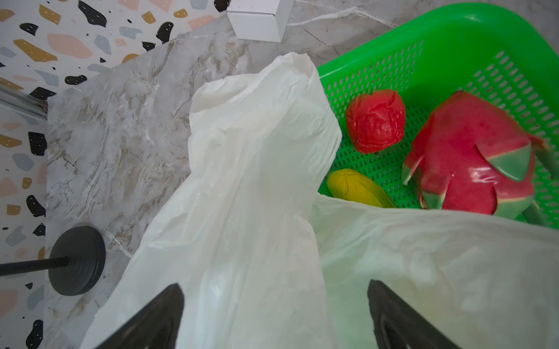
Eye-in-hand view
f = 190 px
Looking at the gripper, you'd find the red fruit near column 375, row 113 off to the right in this shot.
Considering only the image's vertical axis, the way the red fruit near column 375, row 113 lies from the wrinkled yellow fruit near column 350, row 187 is up.
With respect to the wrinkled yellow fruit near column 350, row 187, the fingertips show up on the left side of the frame.
